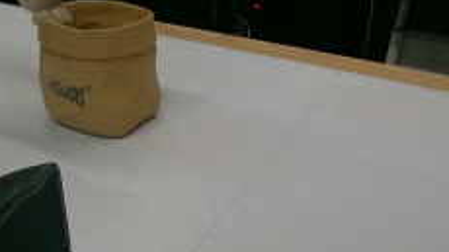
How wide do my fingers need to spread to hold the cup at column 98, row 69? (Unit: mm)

roughly 78 mm

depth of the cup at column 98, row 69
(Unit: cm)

The depth is 26.8 cm.

